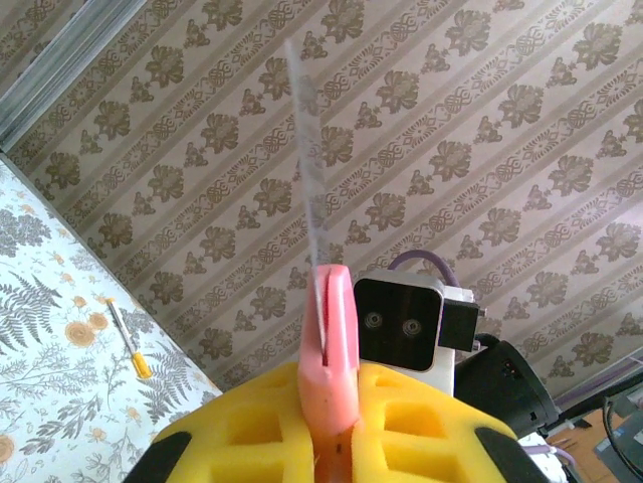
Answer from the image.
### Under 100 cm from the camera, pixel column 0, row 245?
Yes.

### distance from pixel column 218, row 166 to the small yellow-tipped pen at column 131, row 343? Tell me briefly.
31.9 cm or so.

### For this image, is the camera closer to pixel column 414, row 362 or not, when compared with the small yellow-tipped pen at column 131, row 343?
Yes.

